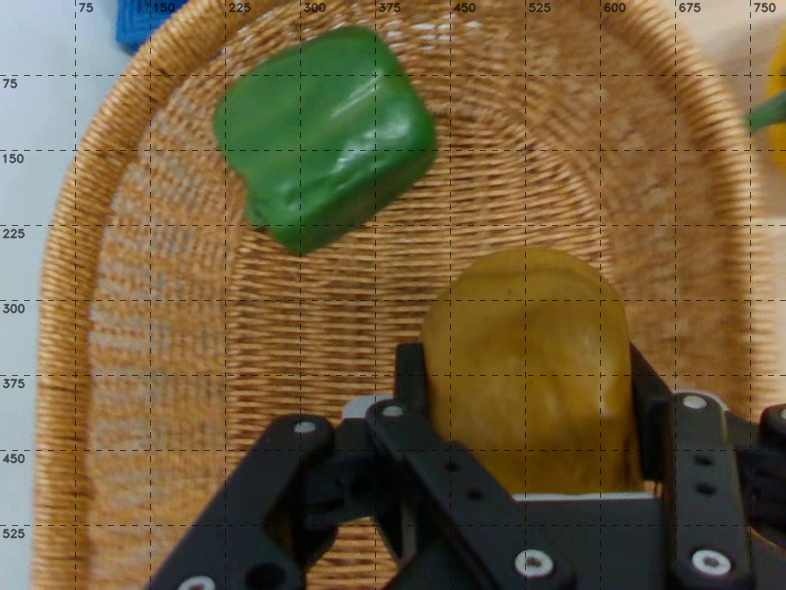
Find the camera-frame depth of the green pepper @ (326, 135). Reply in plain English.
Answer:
274 mm from the camera.
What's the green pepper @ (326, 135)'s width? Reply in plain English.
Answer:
It measures about 71 mm.
